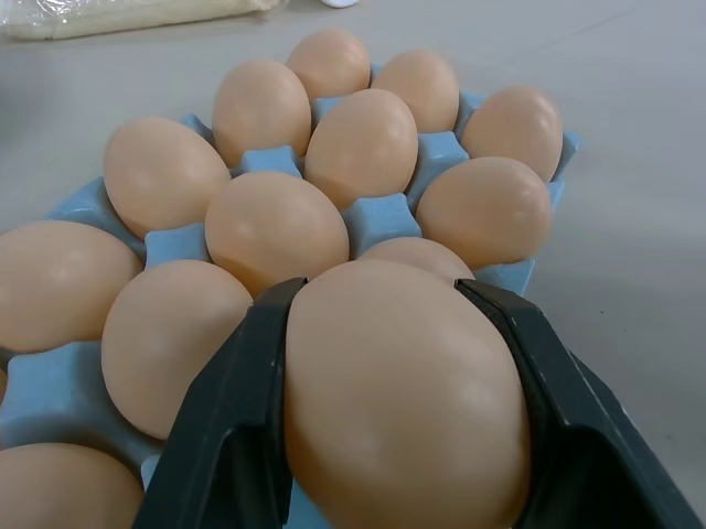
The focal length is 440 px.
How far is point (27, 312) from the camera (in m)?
0.114
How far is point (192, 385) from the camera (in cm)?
6.2
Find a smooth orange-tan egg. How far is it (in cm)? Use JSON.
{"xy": [487, 208], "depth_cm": 13.6}
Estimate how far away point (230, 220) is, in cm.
12.4
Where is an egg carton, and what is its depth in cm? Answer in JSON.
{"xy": [57, 401], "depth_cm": 10.0}
